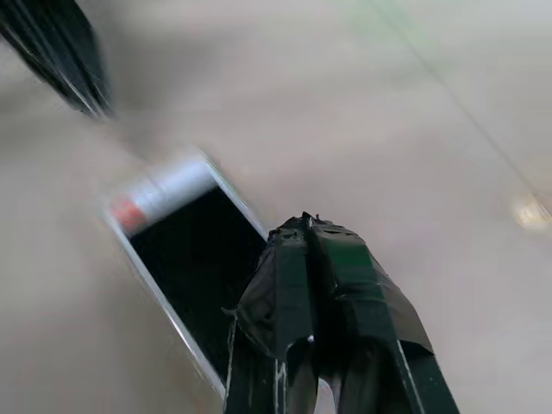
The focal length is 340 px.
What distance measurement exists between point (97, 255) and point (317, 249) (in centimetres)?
11.7

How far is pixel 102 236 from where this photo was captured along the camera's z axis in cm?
15.5

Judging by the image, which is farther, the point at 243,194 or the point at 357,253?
the point at 243,194

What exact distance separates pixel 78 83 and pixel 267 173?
3.79 inches

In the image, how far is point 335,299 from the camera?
0.203 feet

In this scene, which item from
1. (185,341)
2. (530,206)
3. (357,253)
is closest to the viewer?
(357,253)

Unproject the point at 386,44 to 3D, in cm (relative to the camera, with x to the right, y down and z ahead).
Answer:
(8.2, -11.6, 24.1)

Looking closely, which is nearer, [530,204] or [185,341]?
[185,341]

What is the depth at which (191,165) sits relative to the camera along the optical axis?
176mm

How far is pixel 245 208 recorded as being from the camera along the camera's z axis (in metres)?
0.170

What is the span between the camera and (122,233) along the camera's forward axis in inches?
6.20

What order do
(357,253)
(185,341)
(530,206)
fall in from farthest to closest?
(530,206), (185,341), (357,253)

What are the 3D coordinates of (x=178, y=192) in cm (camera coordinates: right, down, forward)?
(-4.7, -0.7, 17.0)

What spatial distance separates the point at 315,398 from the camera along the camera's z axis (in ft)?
0.211

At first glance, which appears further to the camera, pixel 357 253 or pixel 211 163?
pixel 211 163

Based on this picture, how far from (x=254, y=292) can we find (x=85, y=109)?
0.454 ft

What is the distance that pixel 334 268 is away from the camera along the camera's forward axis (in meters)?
0.066

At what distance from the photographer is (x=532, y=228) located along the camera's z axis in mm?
187

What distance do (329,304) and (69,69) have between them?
0.150m

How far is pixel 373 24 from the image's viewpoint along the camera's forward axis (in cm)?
24.9

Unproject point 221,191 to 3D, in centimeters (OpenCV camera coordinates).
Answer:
(-2.5, -0.8, 17.3)

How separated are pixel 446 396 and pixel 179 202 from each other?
0.139 m
